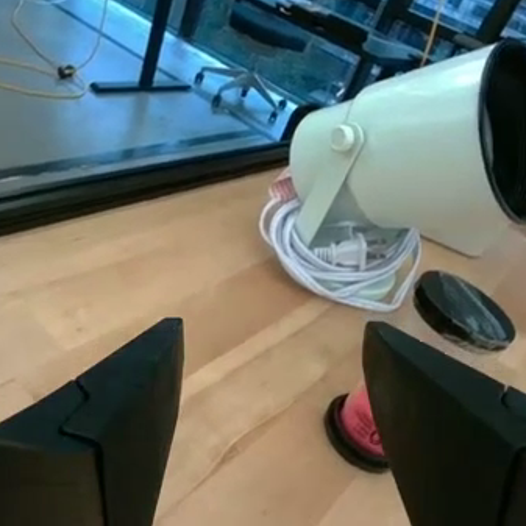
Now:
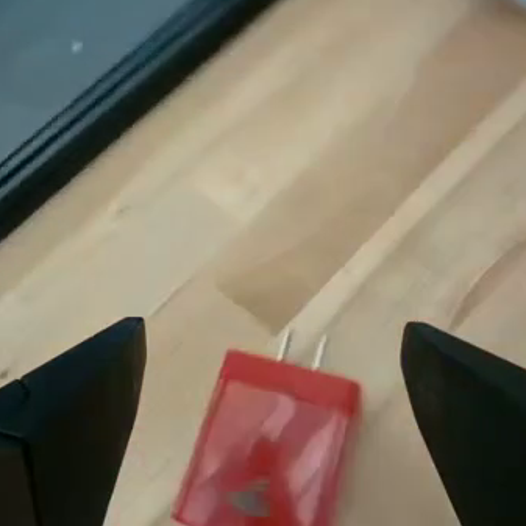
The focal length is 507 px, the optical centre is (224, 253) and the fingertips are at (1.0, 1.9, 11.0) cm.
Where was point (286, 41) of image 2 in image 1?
[129, 232]
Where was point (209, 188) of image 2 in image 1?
[42, 314]
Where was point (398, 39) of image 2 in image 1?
[207, 263]
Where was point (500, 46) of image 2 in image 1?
[270, 292]
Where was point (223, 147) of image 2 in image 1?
[63, 287]
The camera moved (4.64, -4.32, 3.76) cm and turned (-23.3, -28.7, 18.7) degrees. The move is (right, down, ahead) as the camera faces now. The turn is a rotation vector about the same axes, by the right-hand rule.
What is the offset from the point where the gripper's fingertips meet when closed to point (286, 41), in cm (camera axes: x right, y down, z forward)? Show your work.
In image 1: (129, 232)
Lens distortion: small
Without the rotation = (129, 232) rotated by (23.3, 28.7, -18.7) degrees = (352, -4)
Shift in x = 352 - 286 = 66 px
Pixels from centre = 352 - 224 = 128 px
Depth = (focal length * move right - pixels from centre * move ahead) / shift = (507 * 4.64 - 128 * 3.76) / 66 = (2352.48 - 481.28) / 66 = 1871.2 / 66 = 28.4 cm
Right of the camera = (x - centre x) * depth / focal length = (286 - 224) * 28.4 / 507 = 3.5 cm
Down from the camera = (y - centre y) * depth / focal length = (41 - 253) * 28.4 / 507 = -11.9 cm
From the fingertips = (right, down, depth) - fingertips = (3.5, -11.9, 28.4) - (1.0, 1.9, 11.0) = (2.5, -13.8, 17.4) cm
Between the fingers? no
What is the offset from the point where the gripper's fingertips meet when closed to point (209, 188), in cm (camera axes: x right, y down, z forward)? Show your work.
In image 1: (42, 314)
Lens distortion: small
Without the rotation = (42, 314) rotated by (23.3, 28.7, -18.7) degrees = (296, 118)
Shift in x = 296 - 209 = 87 px
Pixels from centre = 296 - 224 = 72 px
Depth = (focal length * move right - pixels from centre * move ahead) / shift = (507 * 4.64 - 72 * 3.76) / 87 = (2352.48 - 270.72) / 87 = 2081.76 / 87 = 23.9 cm
Right of the camera = (x - centre x) * depth / focal length = (209 - 224) * 23.9 / 507 = -0.7 cm
Down from the camera = (y - centre y) * depth / focal length = (188 - 253) * 23.9 / 507 = -3.1 cm
From the fingertips = (right, down, depth) - fingertips = (-0.7, -3.1, 23.9) - (1.0, 1.9, 11.0) = (-1.7, -5.0, 12.9) cm
Between the fingers? no
